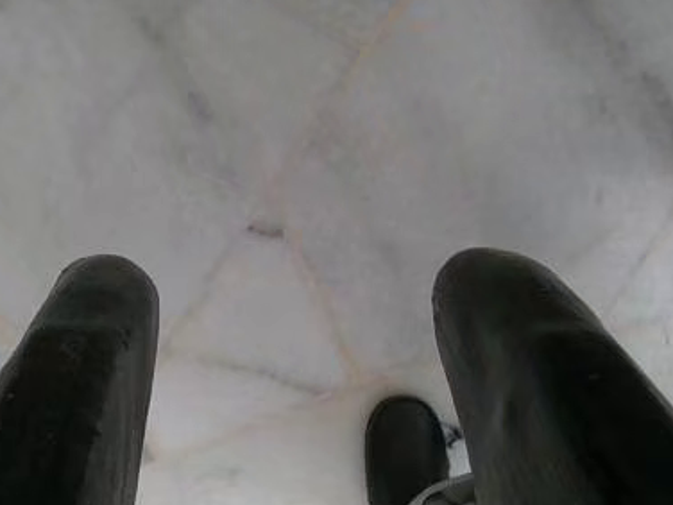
Give the depth of the point at (117, 280) relative to the camera. Answer in millimeters. -> 89 mm
Give the depth of the point at (600, 389) relative to the camera. Answer in millimeters. -> 71 mm
Give the depth of the point at (405, 242) relative to the camera. Answer in millimeters. -> 656 mm
